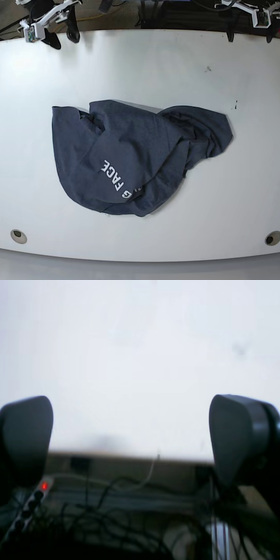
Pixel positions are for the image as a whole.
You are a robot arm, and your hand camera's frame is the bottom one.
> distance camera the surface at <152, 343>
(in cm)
around 22.5 cm
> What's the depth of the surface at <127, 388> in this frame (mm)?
around 214 mm
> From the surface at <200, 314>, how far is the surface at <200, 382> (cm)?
around 8.0 cm
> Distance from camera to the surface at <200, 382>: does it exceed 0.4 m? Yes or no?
no
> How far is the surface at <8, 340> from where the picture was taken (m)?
around 0.239 m
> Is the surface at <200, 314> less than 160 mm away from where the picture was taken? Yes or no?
no
